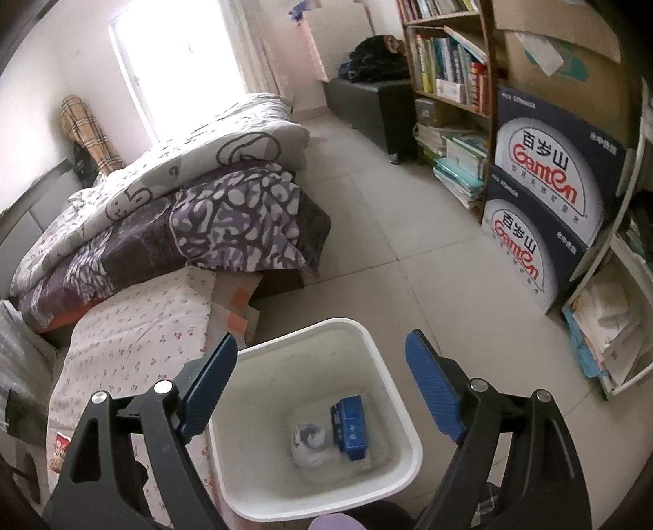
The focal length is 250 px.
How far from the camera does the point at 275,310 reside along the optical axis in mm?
681

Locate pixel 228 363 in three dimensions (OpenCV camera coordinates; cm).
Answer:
(-4.0, 4.0, 9.8)

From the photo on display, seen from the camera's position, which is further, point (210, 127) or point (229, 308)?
point (210, 127)

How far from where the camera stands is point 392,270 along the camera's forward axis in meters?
0.677

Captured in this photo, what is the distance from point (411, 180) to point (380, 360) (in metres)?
0.901

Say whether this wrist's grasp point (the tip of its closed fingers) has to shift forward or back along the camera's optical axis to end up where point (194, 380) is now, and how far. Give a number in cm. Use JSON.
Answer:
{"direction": "back", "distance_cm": 5.4}

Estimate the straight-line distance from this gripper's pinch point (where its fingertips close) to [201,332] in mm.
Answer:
291

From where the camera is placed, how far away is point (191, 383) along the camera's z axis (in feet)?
0.240

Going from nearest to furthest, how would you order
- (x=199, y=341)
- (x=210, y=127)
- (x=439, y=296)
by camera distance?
(x=199, y=341), (x=439, y=296), (x=210, y=127)

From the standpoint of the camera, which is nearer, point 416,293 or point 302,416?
point 302,416

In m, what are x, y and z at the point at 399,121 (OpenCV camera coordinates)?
(0.332, -0.634, 0.898)

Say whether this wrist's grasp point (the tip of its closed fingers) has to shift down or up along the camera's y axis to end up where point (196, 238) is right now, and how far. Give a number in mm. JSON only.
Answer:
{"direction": "up", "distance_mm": 102}

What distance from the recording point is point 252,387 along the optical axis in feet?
1.154

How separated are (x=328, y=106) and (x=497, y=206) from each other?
2.030 meters

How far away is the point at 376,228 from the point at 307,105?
1.854 meters

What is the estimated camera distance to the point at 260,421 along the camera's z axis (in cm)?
35.6

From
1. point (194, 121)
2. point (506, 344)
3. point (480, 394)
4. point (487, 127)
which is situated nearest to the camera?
point (480, 394)

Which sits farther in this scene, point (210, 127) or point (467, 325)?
point (210, 127)

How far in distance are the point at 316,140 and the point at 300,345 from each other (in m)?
1.571

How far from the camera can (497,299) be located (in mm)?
529

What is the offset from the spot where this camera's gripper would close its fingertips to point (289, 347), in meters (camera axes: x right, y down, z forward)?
(-0.043, 0.066, 0.192)

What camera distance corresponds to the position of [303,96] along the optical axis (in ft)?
6.274

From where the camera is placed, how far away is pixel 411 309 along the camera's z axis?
0.584 m

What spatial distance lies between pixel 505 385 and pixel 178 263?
30.18 inches

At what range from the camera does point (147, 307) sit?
407 millimetres

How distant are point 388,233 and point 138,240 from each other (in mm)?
709

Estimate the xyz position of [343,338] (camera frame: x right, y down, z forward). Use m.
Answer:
(0.028, 0.090, 0.323)
